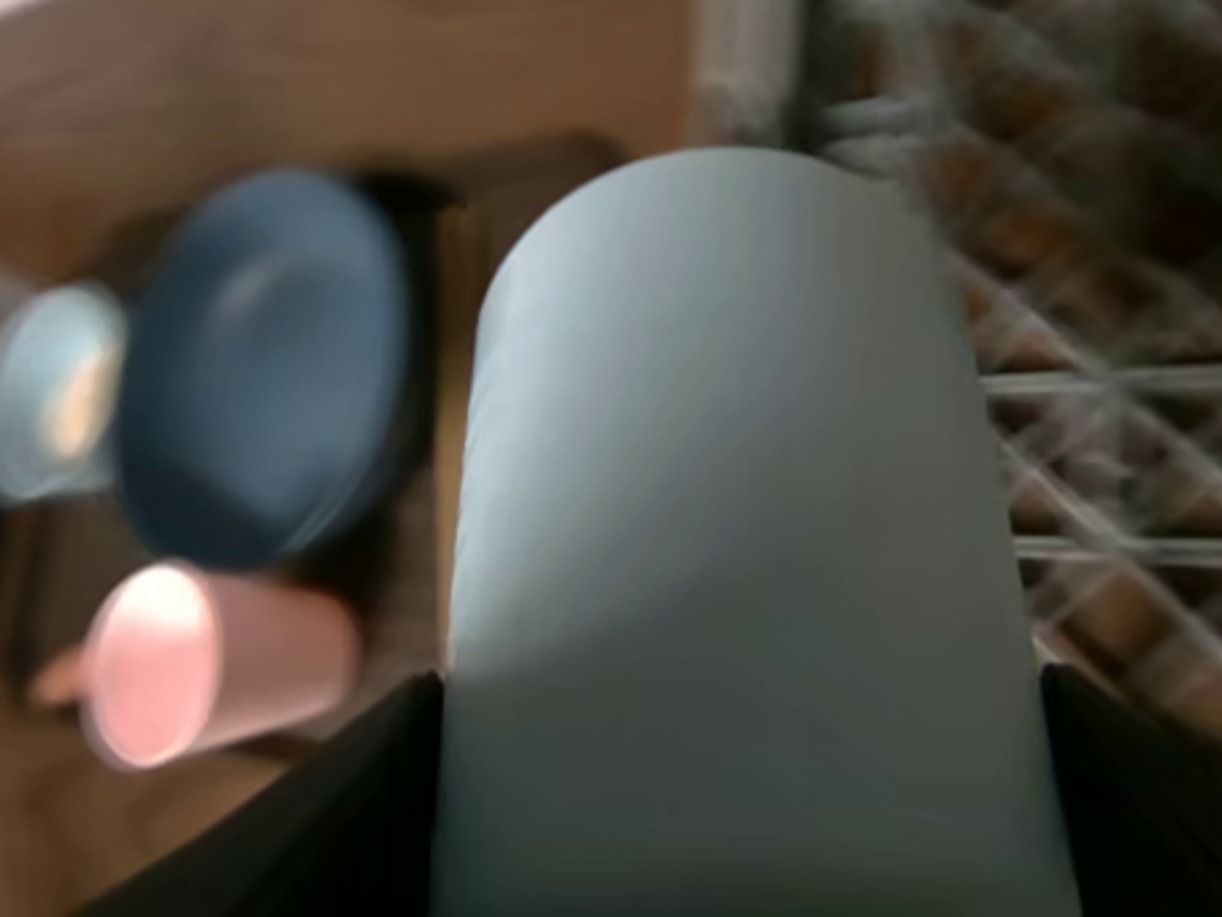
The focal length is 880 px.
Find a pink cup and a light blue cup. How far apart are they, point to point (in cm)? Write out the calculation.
Pink cup: pixel (220, 650), depth ≈ 34.4 cm
Light blue cup: pixel (63, 336), depth ≈ 51.8 cm
Offset across the image ≈ 24.0 cm
Depth offset = 51.8 − 34.4 = 17.4 cm
Total distance = √(offset across the image² + depth offset²) = √(24.0² + 17.4²) = 29.6 cm
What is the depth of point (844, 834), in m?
0.076
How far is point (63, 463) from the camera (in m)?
0.520
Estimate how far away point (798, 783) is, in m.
0.076
